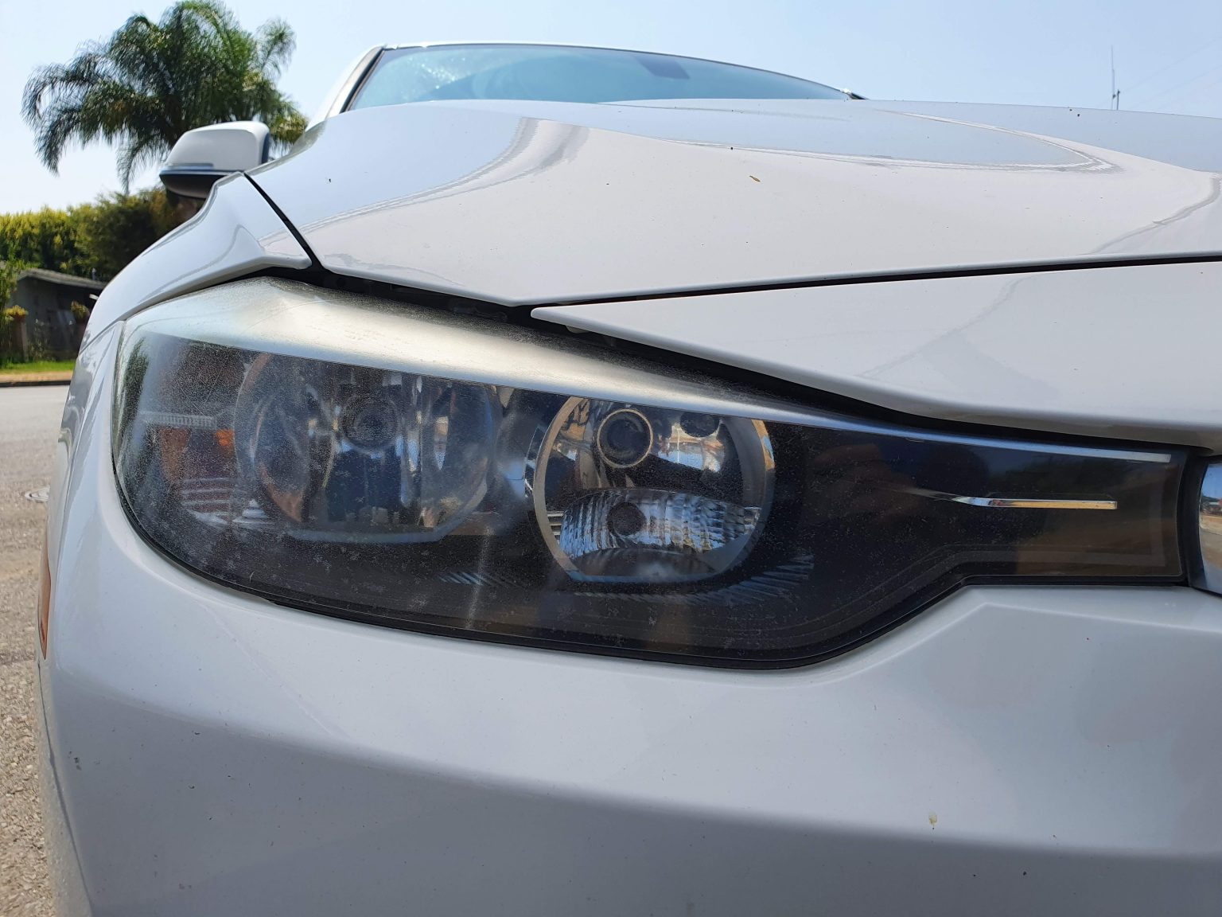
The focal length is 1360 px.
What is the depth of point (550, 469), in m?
1.21
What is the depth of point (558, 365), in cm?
120.0
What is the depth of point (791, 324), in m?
1.18
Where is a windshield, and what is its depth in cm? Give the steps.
Location: (565, 77)
Opposite edges: (371, 73), (843, 95)
Apparent size = √((843 − 371)² + (95 − 73)²) = 473 px
Real size ≈ 96.2 cm
Distance from the camera = focal length × real size ÷ apparent size = 1360 × 96.2 ÷ 473 = 276.6 cm
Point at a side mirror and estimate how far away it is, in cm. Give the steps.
Location: (214, 155)
Opposite edges: (161, 180), (268, 131)
Apparent size = √((268 − 161)² + (180 − 131)²) = 118 px
Real size ≈ 20.3 cm
Distance from the camera = focal length × real size ÷ apparent size = 1360 × 20.3 ÷ 118 = 234.0 cm
